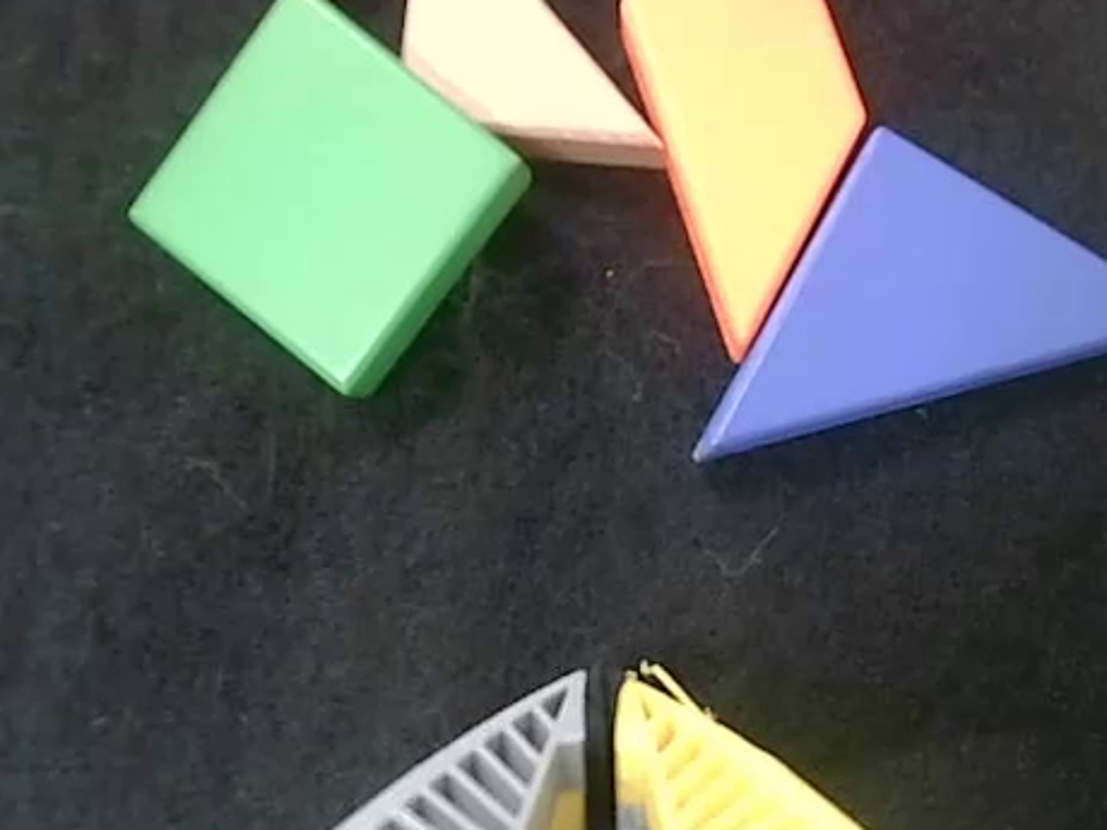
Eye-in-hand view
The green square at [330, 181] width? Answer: Approximately 3.6 cm.
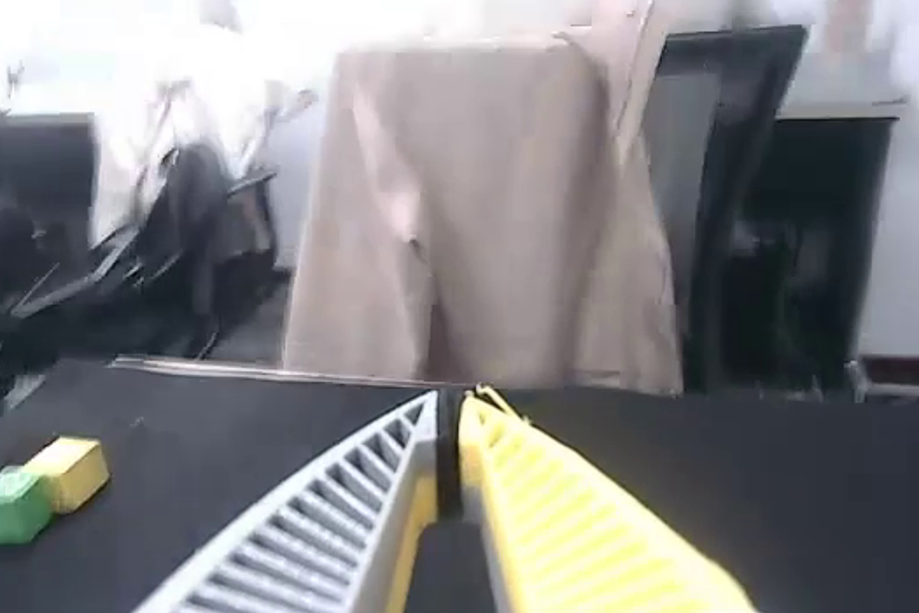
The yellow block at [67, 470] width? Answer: Approximately 3.9 cm.
